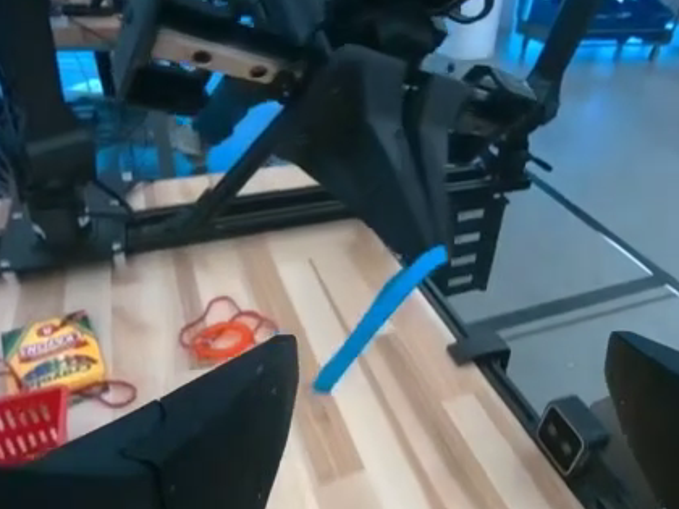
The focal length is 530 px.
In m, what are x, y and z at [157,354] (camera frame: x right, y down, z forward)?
(-0.170, 0.095, 0.521)

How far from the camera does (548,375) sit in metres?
1.591

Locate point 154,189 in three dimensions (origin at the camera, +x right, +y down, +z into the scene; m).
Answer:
(-0.260, -0.092, 0.791)

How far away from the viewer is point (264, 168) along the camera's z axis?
83.7 cm

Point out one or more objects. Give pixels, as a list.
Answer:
- clip (375, 319)

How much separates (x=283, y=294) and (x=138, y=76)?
16.27 inches

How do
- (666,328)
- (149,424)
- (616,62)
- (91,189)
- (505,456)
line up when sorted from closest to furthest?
1. (149,424)
2. (505,456)
3. (91,189)
4. (666,328)
5. (616,62)

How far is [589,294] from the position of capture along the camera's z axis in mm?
1920

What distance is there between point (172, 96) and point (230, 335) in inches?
14.25

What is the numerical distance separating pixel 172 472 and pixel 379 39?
18.6 cm

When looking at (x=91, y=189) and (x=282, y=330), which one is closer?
(x=282, y=330)

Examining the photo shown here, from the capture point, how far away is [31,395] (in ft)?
1.345

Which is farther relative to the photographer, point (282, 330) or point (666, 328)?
point (666, 328)

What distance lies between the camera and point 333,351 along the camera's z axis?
20.40 inches

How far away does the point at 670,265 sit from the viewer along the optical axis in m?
2.064

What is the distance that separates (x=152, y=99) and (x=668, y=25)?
5708 millimetres

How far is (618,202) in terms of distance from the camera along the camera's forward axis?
2.526 m

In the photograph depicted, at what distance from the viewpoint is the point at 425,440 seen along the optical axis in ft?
1.403
